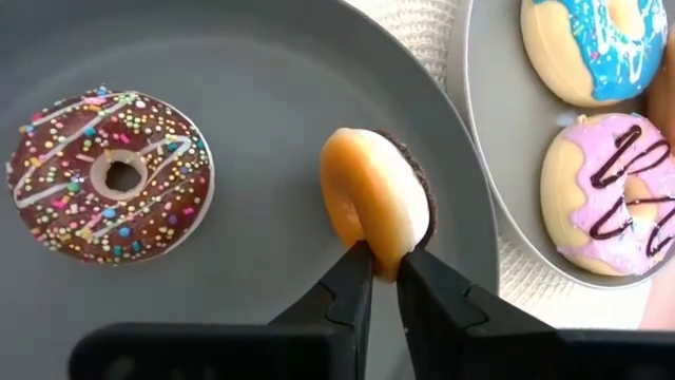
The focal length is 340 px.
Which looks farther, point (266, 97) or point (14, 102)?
point (266, 97)

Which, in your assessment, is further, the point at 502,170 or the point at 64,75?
the point at 502,170

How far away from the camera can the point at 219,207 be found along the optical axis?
0.407 ft

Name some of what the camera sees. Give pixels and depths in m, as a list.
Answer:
- small brown-iced donut (374, 201): 0.093 m
- sprinkled chocolate donut (109, 175): 0.100 m

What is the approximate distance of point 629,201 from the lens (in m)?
0.171

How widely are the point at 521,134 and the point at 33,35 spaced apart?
20.3 cm

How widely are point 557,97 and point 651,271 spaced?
0.107 meters

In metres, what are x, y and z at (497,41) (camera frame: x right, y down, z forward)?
(0.081, -0.079, 0.176)

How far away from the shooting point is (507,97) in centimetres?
17.7

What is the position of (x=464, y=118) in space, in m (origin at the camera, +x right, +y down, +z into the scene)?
(0.054, -0.032, 0.147)

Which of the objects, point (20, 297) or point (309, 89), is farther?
point (309, 89)

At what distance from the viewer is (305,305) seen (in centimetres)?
6.2

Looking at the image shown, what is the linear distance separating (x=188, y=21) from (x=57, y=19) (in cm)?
3.7

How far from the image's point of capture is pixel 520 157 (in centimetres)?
17.8

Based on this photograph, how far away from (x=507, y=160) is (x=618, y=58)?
2.83 inches

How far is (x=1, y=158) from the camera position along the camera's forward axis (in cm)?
9.6

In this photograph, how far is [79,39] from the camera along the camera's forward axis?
4.13 inches

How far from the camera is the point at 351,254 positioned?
0.088 meters
